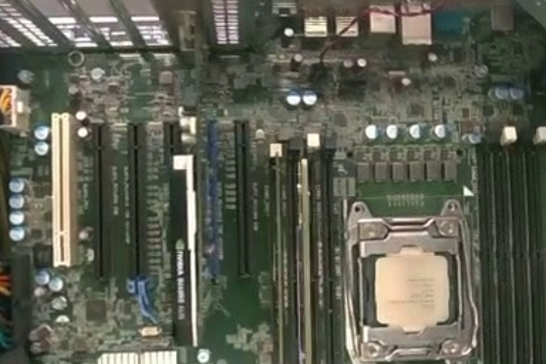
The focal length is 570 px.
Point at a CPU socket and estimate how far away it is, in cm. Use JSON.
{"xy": [410, 299], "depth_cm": 32.5}
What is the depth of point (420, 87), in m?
0.338
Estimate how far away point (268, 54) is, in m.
0.335
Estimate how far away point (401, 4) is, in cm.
31.0
